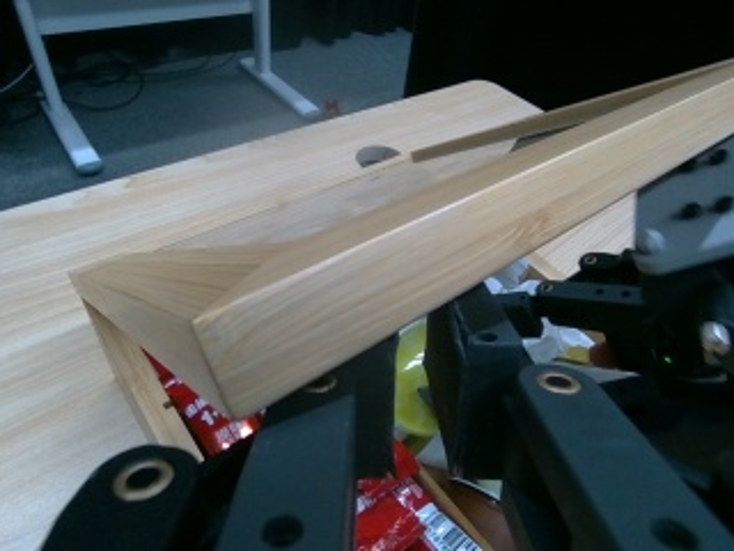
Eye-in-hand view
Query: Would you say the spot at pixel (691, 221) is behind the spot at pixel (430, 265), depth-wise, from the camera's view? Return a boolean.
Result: True
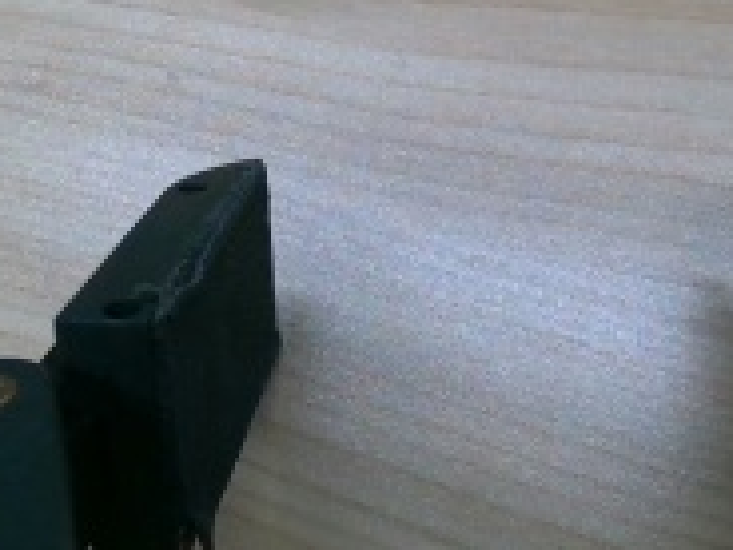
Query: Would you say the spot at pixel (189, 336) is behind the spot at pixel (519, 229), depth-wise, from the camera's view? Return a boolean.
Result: False
